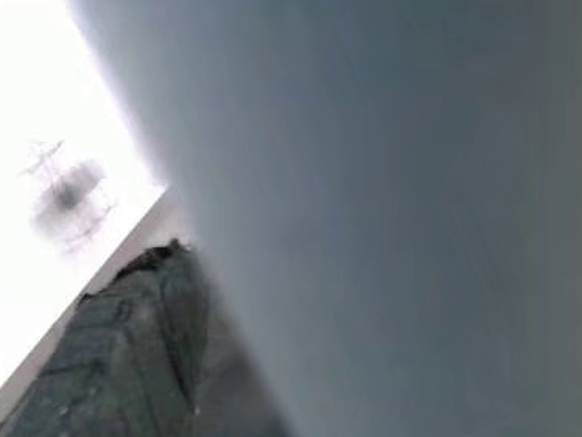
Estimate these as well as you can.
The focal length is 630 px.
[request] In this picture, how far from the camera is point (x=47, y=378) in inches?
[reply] 2.8
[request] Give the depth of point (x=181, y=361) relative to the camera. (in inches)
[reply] 3.3
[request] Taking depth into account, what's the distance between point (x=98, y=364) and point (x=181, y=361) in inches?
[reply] 0.6
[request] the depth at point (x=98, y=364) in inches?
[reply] 2.7
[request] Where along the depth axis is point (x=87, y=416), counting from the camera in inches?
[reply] 2.6
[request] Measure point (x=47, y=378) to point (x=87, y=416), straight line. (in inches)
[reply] 0.3
